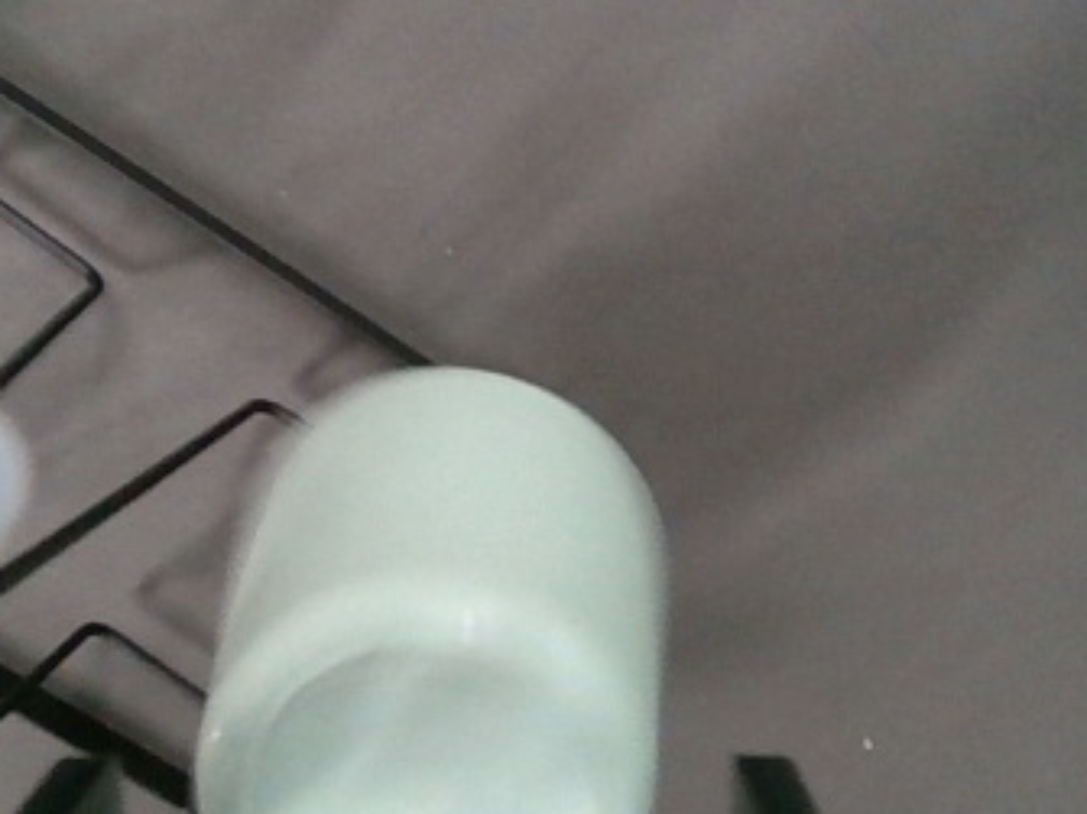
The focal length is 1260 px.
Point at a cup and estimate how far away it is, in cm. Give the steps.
Pixel: (433, 695)
Edges: (215, 659), (660, 709)
Size in pixels = √((660 − 215)² + (709 − 659)²) = 448 px
Real size ≈ 5.7 cm
Distance = focal length × real size ÷ size in pixels = 1260 × 5.7 ÷ 448 = 16.0 cm
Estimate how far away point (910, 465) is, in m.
0.311
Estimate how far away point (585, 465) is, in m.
0.191
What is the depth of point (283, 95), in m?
0.284
